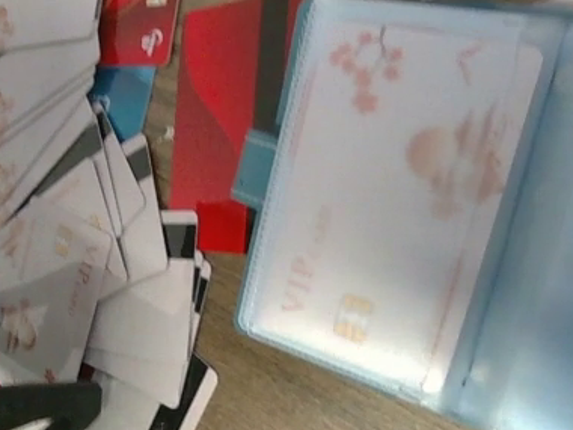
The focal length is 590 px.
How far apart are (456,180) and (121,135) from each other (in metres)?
0.138

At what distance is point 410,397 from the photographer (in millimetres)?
147

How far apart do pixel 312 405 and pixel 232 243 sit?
0.059m

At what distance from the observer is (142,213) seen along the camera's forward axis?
0.713 feet

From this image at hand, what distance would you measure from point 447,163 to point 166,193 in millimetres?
109

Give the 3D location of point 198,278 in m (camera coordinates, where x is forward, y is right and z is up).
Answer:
(0.202, -0.031, -0.022)

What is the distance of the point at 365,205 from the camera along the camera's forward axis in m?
0.153

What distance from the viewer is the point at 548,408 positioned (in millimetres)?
127

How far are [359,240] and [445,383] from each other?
42 millimetres

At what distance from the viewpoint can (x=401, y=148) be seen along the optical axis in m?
0.150

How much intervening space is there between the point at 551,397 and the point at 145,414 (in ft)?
0.471

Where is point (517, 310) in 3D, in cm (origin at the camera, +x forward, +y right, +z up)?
(13.5, 5.3, -2.2)

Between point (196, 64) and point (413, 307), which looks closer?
point (413, 307)

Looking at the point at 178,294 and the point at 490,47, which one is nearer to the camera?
the point at 490,47

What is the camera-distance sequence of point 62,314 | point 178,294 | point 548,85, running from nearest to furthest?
point 548,85
point 178,294
point 62,314

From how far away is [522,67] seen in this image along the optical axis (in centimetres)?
13.8

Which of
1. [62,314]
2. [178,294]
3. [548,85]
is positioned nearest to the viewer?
[548,85]

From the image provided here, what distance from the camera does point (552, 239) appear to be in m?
0.131

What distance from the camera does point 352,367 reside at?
0.506 feet

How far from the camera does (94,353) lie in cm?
22.7

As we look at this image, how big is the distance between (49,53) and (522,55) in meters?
0.197

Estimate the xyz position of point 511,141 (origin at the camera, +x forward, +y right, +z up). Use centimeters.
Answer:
(13.9, 5.2, 1.7)
